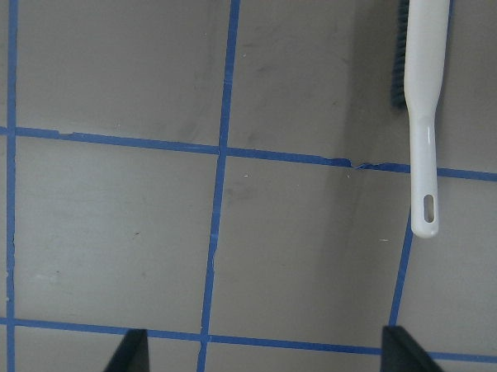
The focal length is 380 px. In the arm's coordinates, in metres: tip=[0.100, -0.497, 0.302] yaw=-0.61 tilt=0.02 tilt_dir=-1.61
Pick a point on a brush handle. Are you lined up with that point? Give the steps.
Brush handle: at (428, 14)
Where the gripper would land: (242, 218)
Offset right in the image ~ 0.182 m
Offset up in the image ~ 0.210 m
Image right, in the arm's axes = (cos(yaw), sin(yaw)) = (cos(-0.61), sin(-0.61)) = (0.820, -0.573)
Image up, in the arm's axes = (-sin(yaw), cos(yaw)) = (0.573, 0.820)
Move = offset right * image right + offset up * image up = 0.182 * (0.820, -0.573) + 0.210 * (0.573, 0.820) = (0.270, 0.068) m
Goal = tip + move = (0.100, -0.497) + (0.270, 0.068) = (0.370, -0.429) m
Length of the move = sqrt(0.270**2 + 0.068**2) = 0.278 m
Lined up (within 0.02 m)? 0.278 >= 0.02, so no
